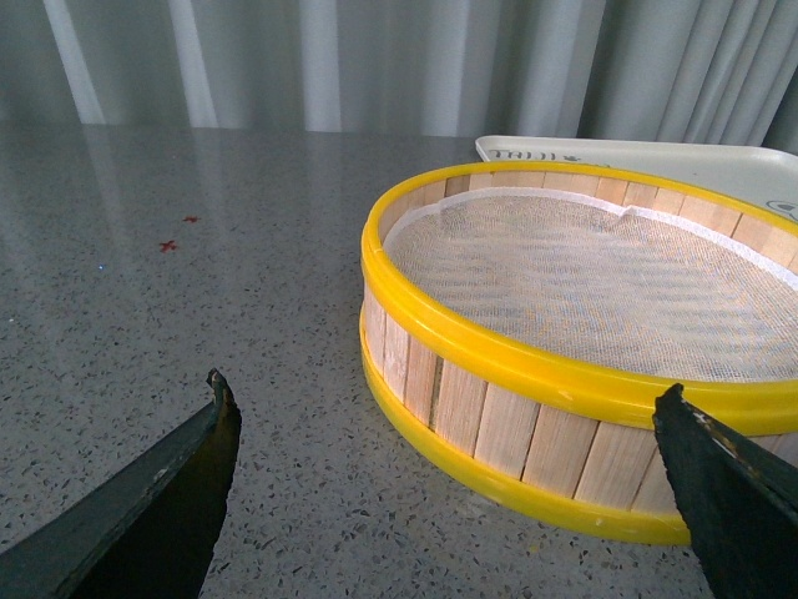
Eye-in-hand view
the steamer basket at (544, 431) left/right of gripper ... right
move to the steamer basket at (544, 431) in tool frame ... 3.8 cm to the right, 4.5 cm down, 4.1 cm forward
